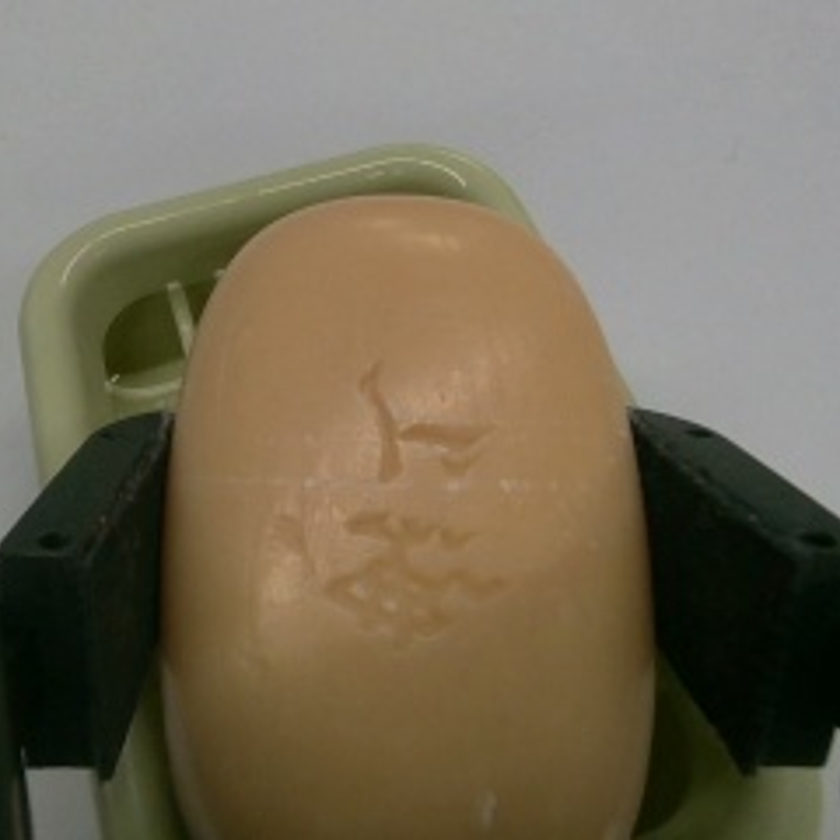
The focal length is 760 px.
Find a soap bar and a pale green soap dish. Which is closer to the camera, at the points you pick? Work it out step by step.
Soap bar: pixel (411, 656), depth ≈ 6.6 cm
Pale green soap dish: pixel (127, 278), depth ≈ 12.3 cm
Compare the depths: 6.6 < 12.3
Answer: soap bar
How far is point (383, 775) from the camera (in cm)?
6.4
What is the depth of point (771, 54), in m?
0.181
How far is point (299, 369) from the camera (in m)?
0.077
